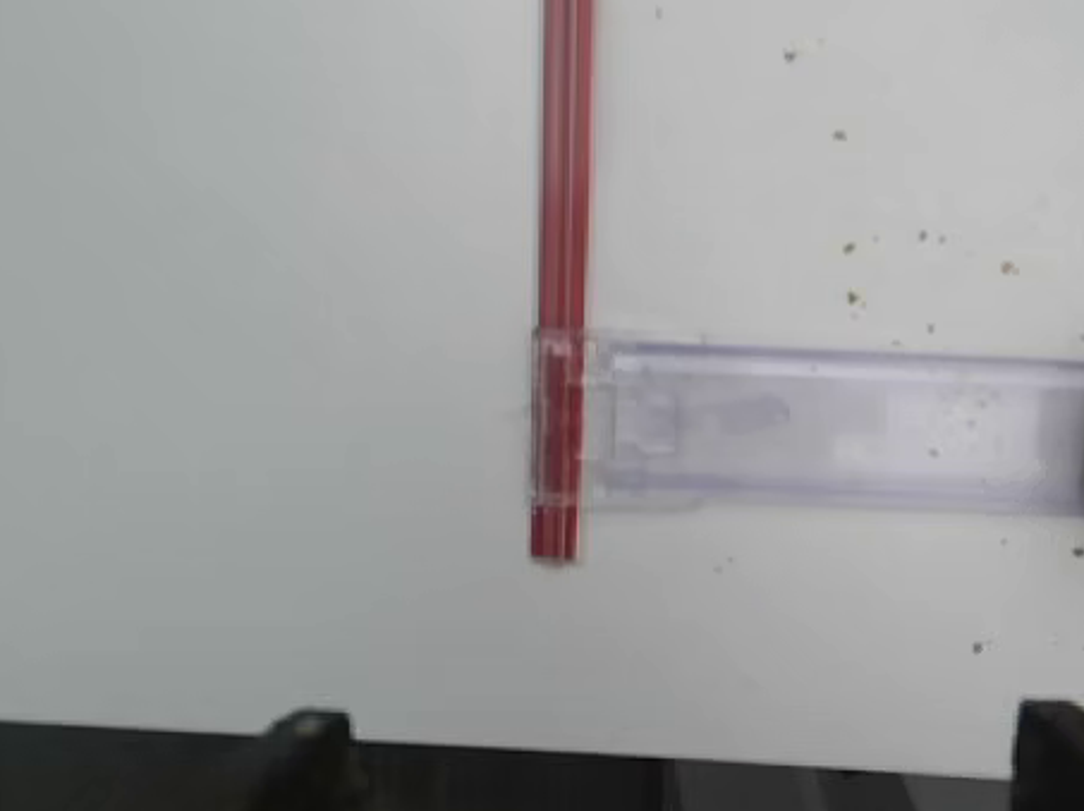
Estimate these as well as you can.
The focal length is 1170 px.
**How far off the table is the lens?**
0.257 metres.

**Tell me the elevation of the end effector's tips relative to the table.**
0.145 metres.

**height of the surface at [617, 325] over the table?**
0.000 metres.

